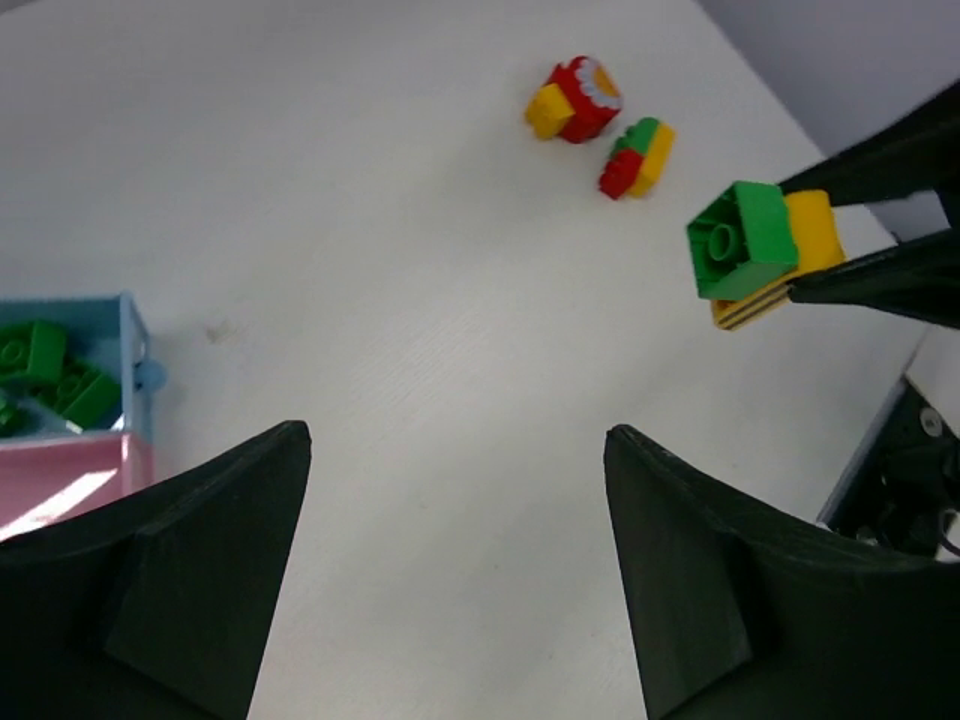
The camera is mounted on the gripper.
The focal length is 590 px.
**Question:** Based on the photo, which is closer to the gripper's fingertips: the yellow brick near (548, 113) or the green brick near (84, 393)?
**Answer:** the green brick

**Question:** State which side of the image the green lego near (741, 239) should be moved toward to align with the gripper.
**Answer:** left

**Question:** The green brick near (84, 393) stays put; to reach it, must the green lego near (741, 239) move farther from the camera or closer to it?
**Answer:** farther

